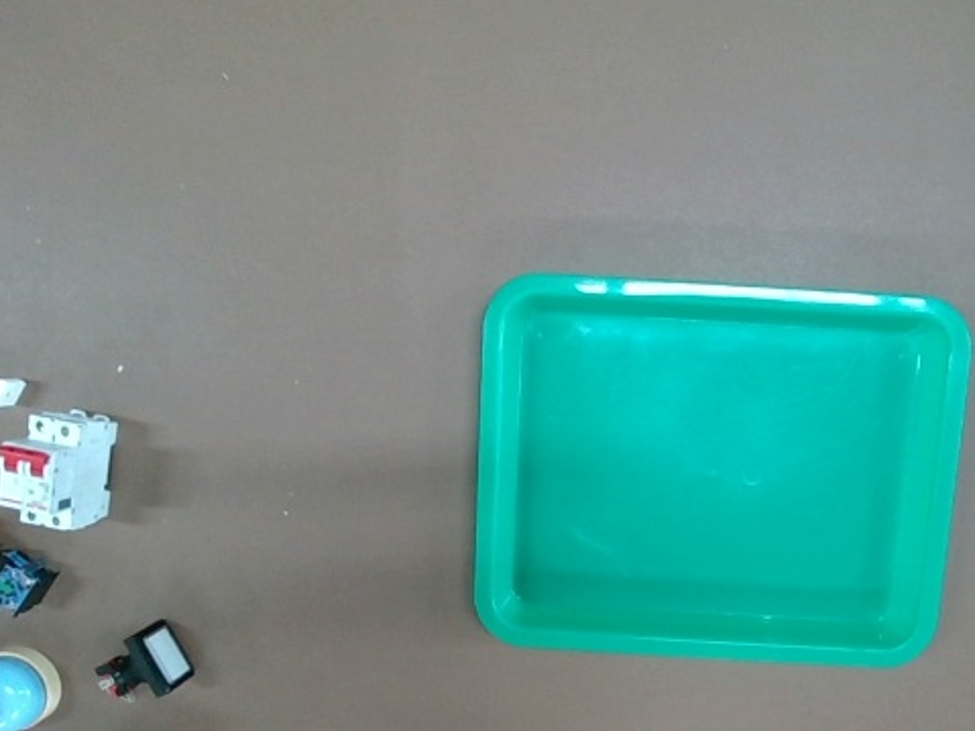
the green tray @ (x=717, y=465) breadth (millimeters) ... 331
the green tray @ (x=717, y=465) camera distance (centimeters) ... 57
